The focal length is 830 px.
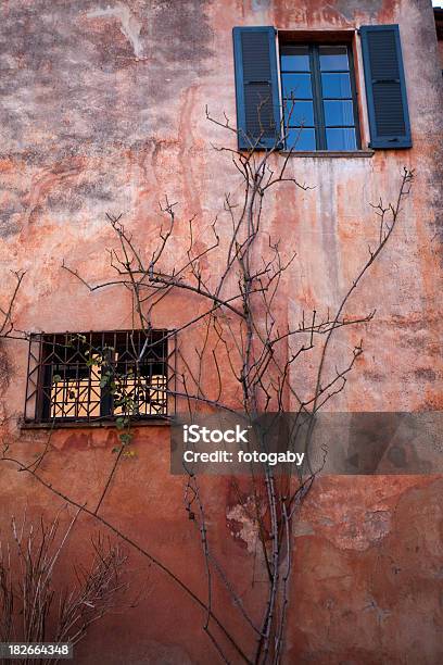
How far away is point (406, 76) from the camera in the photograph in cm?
765

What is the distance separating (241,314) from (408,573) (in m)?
2.36

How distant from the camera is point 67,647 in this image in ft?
18.9

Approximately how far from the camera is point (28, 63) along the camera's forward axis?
7.63 metres

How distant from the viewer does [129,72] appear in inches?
299

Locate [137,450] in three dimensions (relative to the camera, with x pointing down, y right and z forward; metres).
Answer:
(0.91, -0.65, 6.41)

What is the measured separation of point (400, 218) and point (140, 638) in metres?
3.97

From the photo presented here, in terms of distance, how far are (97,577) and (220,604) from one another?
918 mm

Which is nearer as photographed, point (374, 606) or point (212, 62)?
point (374, 606)

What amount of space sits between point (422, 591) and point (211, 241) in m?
3.23

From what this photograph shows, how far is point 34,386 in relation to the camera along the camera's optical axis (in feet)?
21.7

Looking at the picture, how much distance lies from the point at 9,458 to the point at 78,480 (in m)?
0.58

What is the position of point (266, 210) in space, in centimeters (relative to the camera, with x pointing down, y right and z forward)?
(-105, 39, 714)

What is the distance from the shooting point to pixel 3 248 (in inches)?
277

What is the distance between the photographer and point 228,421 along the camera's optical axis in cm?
650

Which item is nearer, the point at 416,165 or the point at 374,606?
the point at 374,606

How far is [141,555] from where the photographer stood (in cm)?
614

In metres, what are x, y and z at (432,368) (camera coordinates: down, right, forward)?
(0.29, 1.69, 6.67)

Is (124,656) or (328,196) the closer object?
(124,656)

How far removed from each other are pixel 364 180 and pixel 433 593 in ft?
11.3

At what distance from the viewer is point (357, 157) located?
7.36 meters
